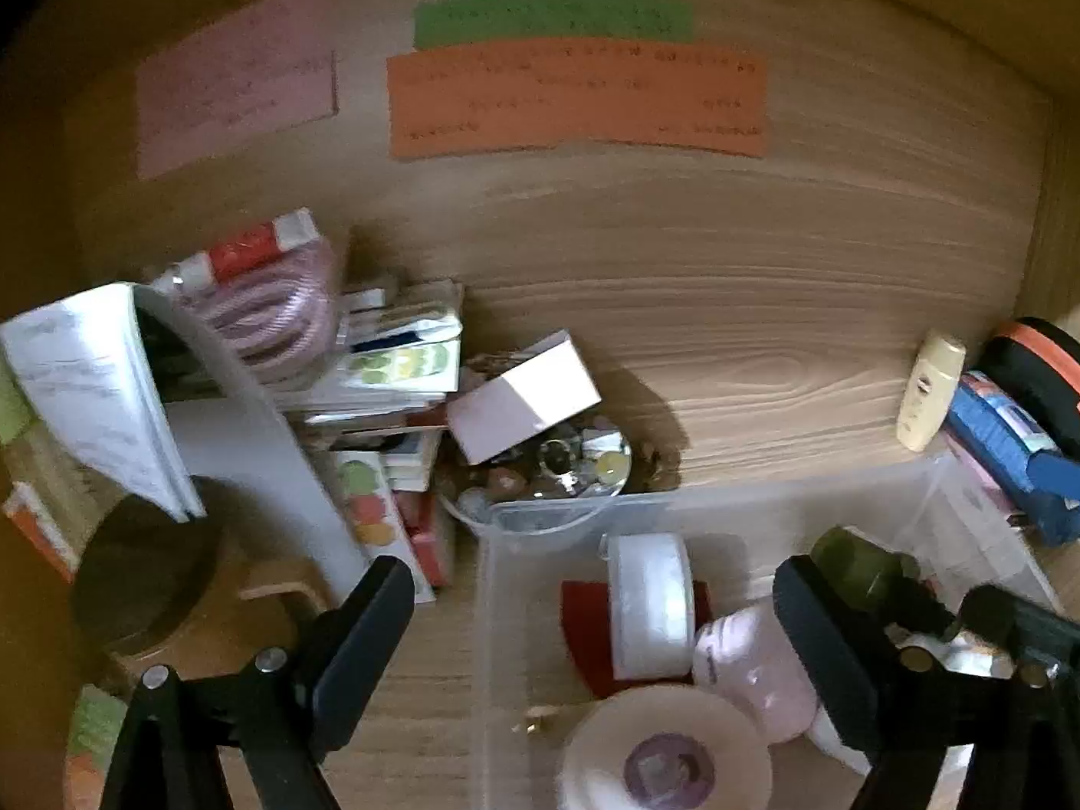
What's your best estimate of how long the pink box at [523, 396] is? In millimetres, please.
72 mm.
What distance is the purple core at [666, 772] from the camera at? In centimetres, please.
12 cm.
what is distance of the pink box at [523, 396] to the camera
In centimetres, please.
22 cm.
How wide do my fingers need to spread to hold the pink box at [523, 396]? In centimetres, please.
3 cm.
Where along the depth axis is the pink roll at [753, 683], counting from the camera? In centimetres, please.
14 cm.
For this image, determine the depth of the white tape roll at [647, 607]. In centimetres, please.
17 cm.
